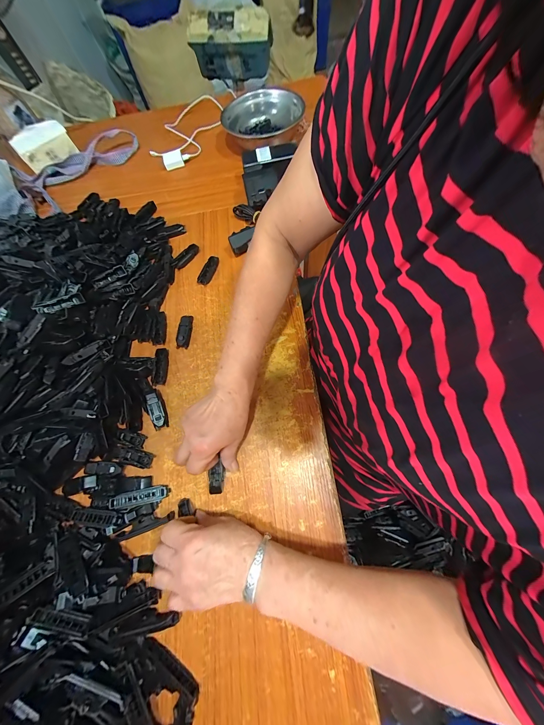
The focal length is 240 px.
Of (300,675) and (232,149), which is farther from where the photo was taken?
(232,149)

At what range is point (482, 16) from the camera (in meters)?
0.110

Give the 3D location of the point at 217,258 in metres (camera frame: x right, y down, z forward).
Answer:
(-0.111, -0.213, 0.485)

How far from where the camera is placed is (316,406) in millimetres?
376

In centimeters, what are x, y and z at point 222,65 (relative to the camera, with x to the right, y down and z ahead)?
(-16.8, -100.6, 80.3)

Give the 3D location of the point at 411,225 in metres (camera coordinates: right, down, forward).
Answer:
(0.096, -0.094, 0.163)

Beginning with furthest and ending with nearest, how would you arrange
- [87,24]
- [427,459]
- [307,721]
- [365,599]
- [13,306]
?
[87,24] → [13,306] → [307,721] → [365,599] → [427,459]

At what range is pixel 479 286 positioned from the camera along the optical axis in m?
0.144

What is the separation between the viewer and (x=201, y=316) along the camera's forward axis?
454 millimetres

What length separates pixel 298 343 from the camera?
41.5cm

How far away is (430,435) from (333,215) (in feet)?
0.711

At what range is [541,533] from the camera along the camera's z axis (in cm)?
13.9

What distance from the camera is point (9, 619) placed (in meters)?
0.274

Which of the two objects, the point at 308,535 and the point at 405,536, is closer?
the point at 308,535

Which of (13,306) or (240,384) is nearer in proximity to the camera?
(240,384)

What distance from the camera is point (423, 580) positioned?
0.731ft

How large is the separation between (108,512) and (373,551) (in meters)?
0.560

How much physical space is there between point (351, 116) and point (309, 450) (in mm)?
359

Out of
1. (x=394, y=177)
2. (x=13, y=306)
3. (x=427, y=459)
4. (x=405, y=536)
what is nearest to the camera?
(x=394, y=177)

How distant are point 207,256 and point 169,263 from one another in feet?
0.256

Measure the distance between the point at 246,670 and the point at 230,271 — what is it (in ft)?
1.915

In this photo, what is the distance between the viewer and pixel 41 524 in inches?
13.32

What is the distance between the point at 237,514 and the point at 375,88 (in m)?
0.446
